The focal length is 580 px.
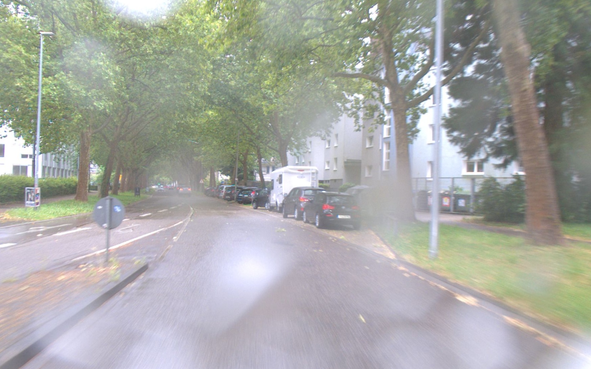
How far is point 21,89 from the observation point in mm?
34609

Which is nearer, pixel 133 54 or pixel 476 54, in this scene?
pixel 476 54

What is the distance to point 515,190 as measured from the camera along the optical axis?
23.6 metres

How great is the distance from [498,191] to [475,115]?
3804mm

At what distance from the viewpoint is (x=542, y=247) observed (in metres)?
12.6

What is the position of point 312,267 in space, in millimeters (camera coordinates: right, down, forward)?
(329, 1515, 11086)

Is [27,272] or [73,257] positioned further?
[73,257]

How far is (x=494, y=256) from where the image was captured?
38.3ft

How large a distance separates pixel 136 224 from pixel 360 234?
28.2 feet

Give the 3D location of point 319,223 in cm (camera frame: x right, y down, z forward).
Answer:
(96, 151, 2363)

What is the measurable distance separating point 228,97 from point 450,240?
3812 centimetres

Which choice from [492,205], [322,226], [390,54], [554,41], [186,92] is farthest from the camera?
[186,92]

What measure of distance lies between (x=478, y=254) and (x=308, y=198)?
52.8ft

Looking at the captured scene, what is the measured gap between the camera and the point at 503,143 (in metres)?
29.9

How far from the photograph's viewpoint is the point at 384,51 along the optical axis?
23.3 m

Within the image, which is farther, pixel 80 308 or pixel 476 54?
pixel 476 54

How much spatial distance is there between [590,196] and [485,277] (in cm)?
1810

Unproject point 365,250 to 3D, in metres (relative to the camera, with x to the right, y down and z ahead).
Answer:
(1.73, 1.55, 14.37)

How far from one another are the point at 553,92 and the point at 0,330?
21375 millimetres

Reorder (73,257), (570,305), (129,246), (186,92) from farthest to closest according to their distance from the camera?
(186,92) → (129,246) → (73,257) → (570,305)

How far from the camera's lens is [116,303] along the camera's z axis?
7.34m

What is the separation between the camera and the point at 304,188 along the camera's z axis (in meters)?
27.9

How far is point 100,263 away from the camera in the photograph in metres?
10.5
